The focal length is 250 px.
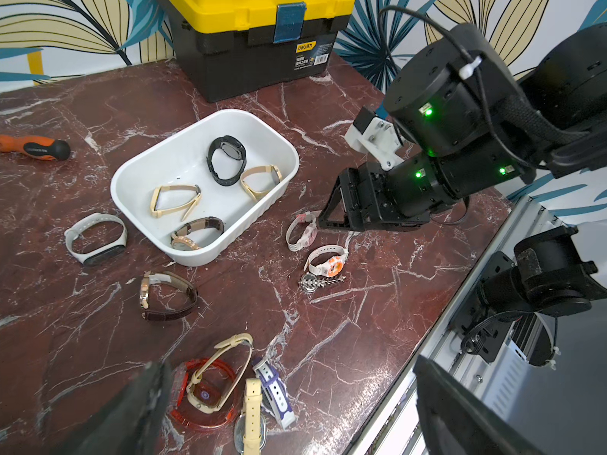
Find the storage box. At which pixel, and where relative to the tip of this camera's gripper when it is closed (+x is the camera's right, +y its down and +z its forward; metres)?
[186,177], offset (-0.187, -0.127, 0.310)

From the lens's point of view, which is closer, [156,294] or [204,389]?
[204,389]

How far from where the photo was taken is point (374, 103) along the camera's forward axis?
654 mm

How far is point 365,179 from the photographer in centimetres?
28.2

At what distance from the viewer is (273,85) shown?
585 millimetres

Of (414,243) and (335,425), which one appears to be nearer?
(335,425)

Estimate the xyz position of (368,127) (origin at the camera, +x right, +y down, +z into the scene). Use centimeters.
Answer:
(7.9, -11.5, 31.8)

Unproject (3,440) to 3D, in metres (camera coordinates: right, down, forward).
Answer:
(-0.280, 0.186, 0.224)

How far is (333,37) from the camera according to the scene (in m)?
0.584

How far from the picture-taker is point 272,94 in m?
0.570

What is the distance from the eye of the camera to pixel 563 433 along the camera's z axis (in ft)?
1.180

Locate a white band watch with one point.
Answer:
(95, 237)

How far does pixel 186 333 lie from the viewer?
0.305 metres

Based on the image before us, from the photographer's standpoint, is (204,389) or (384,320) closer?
(204,389)

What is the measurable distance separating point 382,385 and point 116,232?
0.405 m

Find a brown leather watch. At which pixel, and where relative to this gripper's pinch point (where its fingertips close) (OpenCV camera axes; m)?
(168, 296), offset (-0.169, 0.033, 0.224)

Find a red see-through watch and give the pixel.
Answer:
(204, 394)

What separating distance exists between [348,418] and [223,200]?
0.327 m

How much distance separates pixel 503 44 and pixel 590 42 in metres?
0.452

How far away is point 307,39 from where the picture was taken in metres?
0.538

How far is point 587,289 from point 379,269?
22.7 cm
